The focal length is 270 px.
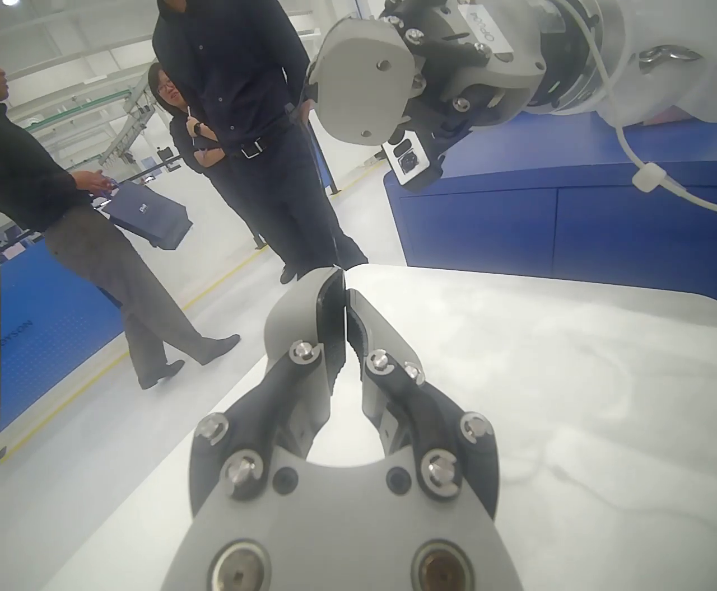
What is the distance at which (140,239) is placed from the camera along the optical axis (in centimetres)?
248.2

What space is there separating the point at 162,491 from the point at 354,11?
4.954 m

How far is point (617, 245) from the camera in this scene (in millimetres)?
368

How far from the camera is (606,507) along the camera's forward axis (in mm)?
190

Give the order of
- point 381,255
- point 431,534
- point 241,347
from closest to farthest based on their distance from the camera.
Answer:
point 431,534 → point 241,347 → point 381,255

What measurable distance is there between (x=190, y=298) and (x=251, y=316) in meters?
1.205

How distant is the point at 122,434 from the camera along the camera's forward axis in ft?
5.090

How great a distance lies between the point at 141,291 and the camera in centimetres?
126.7

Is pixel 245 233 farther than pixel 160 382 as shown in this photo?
Yes

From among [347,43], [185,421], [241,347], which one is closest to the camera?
[347,43]

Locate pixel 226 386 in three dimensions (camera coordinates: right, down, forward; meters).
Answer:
(-0.726, 0.542, 1.576)

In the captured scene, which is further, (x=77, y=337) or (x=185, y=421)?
(x=77, y=337)

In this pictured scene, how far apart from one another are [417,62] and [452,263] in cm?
50.8

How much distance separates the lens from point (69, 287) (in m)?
2.073

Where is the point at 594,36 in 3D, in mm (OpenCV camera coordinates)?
(137, -145, 128)

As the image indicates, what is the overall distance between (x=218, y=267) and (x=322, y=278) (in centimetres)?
332.9

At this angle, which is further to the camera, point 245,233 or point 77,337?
point 245,233

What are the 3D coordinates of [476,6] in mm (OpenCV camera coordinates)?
(66, -149, 126)

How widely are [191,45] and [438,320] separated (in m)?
0.947

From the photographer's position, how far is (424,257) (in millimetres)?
623

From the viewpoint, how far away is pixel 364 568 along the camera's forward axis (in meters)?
0.046

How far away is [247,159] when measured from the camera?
887 mm

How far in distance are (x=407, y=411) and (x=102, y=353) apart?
3.202 metres
